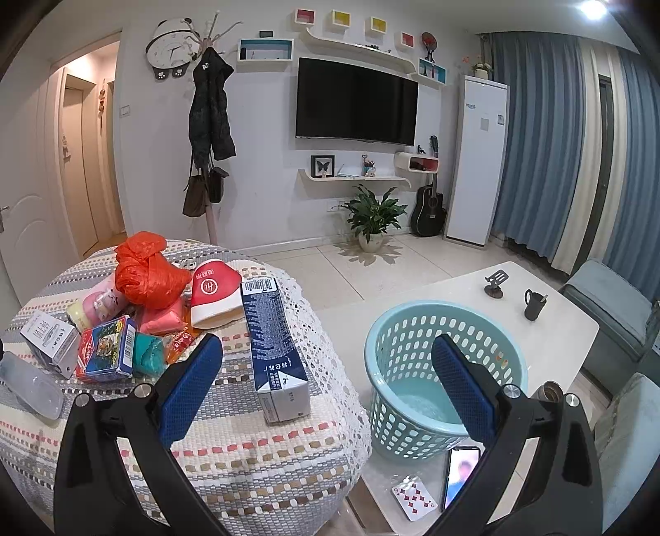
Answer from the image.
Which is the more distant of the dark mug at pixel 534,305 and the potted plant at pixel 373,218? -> potted plant
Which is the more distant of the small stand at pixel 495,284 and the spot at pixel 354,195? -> spot at pixel 354,195
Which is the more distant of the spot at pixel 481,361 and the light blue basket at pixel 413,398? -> light blue basket at pixel 413,398
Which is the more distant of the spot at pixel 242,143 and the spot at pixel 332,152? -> spot at pixel 332,152
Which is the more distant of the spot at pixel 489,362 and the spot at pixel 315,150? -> spot at pixel 315,150
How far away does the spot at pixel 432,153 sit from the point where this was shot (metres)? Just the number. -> 2.23
